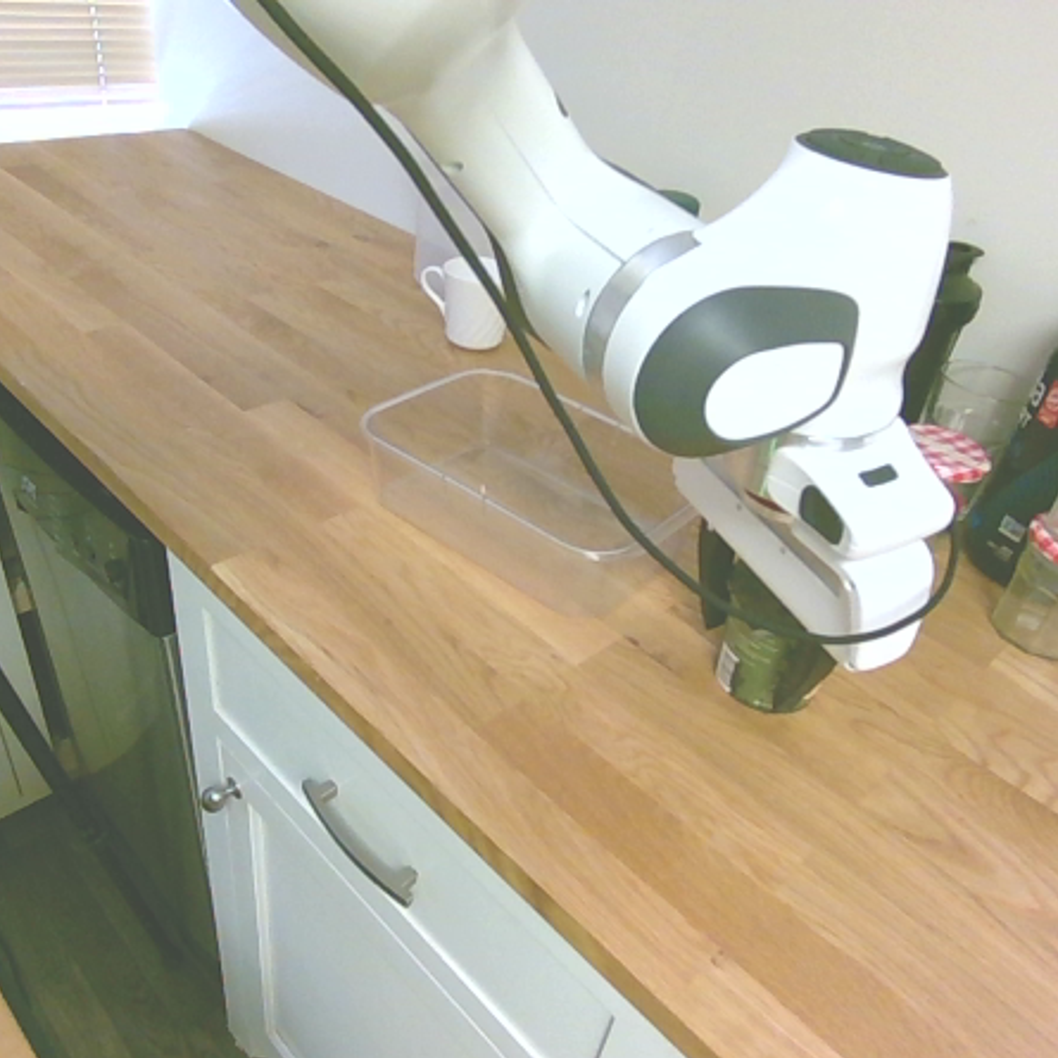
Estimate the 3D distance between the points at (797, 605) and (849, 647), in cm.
4.6
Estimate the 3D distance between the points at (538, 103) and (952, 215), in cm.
18.8
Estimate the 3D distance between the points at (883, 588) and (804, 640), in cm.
9.2
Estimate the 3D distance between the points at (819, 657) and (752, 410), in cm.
20.8
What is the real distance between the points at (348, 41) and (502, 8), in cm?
4.8
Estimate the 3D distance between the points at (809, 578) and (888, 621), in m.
0.052
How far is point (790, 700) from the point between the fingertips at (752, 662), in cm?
5.5
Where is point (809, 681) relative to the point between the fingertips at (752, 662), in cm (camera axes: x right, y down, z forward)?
1.7, 0.6, -6.4
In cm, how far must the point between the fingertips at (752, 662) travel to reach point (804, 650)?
8.7
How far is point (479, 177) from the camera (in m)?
0.424
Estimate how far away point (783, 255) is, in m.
0.393
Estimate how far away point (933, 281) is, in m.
0.423
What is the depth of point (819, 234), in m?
0.395
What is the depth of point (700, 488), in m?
0.610
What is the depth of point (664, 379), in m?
0.396
